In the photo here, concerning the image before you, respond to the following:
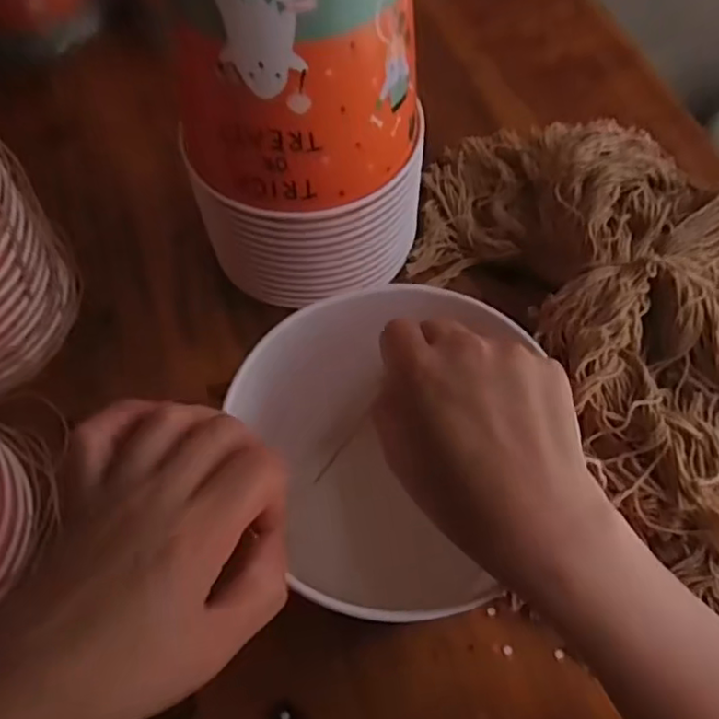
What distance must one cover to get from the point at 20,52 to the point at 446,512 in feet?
2.063

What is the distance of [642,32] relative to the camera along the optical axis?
0.993 m

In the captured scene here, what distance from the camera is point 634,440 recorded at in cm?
36.4

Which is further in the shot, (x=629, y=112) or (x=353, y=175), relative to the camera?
(x=629, y=112)

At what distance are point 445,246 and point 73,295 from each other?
0.944 feet

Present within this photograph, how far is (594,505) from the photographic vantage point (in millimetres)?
231

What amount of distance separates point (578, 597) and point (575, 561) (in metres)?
0.013

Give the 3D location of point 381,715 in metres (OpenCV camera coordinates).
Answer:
(0.013, 0.204, 0.348)

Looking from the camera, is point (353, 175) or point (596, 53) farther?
point (596, 53)

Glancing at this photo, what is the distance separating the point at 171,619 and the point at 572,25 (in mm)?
690

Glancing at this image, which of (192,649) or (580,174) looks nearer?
(192,649)

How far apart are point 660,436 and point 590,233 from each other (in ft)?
0.518

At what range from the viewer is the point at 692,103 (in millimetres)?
1134

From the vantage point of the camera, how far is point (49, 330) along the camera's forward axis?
0.462 meters

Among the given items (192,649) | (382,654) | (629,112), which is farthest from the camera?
(629,112)

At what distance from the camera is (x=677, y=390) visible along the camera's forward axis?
0.396 meters

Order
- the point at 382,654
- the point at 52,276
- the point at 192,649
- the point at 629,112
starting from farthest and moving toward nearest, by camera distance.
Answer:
the point at 629,112
the point at 52,276
the point at 382,654
the point at 192,649

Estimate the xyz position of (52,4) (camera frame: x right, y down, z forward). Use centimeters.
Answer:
(-27.6, -31.7, 60.5)

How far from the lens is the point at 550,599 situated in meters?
0.222

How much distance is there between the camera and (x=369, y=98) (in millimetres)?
366

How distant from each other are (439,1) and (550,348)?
0.459 m

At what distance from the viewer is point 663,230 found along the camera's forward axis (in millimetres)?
441

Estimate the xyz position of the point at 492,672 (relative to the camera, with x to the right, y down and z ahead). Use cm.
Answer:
(7.8, 18.3, 35.6)
